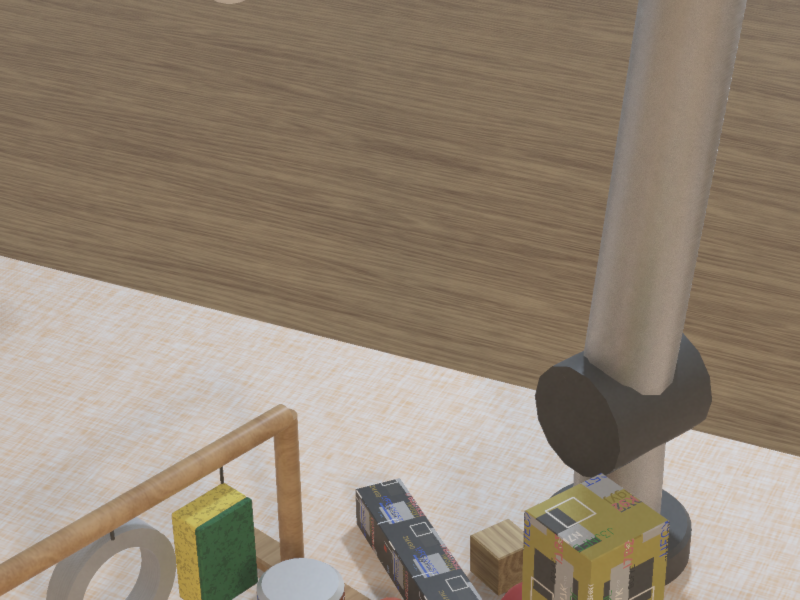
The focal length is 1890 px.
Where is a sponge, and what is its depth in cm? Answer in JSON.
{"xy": [215, 545], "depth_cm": 146.9}
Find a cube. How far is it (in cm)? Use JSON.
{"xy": [498, 556], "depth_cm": 157.1}
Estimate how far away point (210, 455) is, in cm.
146.9
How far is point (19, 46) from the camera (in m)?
4.38
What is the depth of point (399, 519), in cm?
161.6
